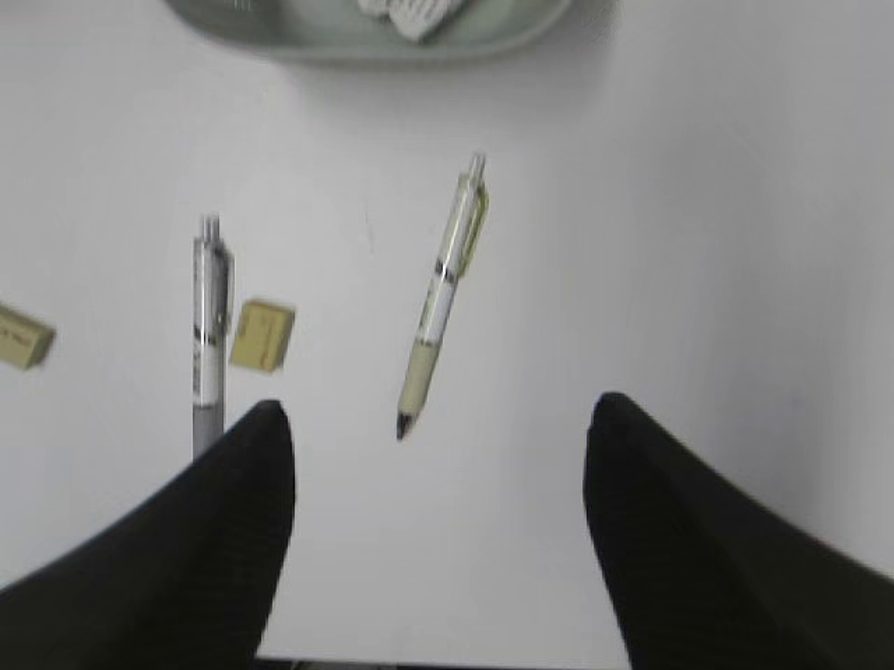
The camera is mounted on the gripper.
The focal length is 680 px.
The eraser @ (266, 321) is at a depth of 32.1 centimetres.
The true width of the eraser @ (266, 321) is 2.4 centimetres.
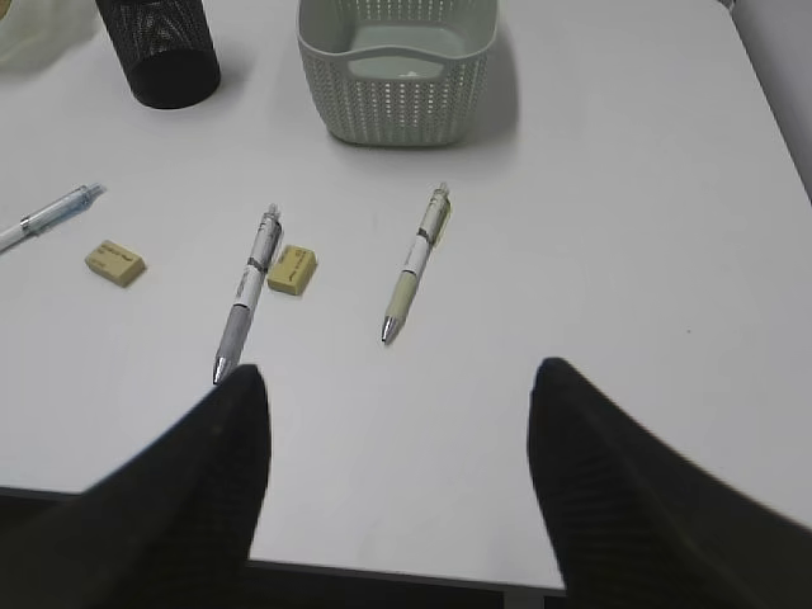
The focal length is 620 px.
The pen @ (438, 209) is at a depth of 44.7 centimetres.
